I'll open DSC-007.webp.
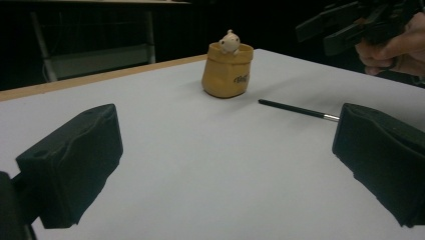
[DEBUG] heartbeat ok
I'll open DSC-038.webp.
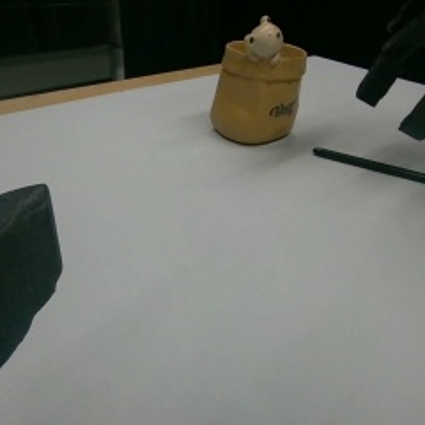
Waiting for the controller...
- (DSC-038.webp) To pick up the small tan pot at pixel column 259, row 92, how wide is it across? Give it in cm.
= 7.5
